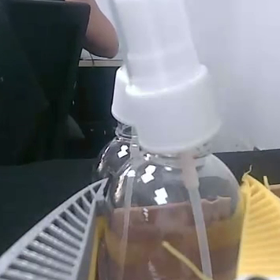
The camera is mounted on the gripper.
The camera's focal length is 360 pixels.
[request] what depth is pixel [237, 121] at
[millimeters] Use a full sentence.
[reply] Pixel [237, 121] lies at roughly 1476 millimeters from the camera.
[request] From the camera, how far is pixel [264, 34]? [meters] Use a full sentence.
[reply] Relative to the camera, pixel [264, 34] sits at a depth of 1.23 meters.
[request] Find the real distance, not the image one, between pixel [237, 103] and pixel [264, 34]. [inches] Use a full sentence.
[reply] Taking depth into account, pixel [237, 103] and pixel [264, 34] are 13 inches apart.
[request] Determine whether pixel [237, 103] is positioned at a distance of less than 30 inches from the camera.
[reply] no
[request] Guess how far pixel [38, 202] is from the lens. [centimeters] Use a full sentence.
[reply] Along the camera's viewing axis, pixel [38, 202] is 31 centimeters out.
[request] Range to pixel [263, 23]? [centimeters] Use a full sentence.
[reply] The camera is separated from pixel [263, 23] by 124 centimeters.
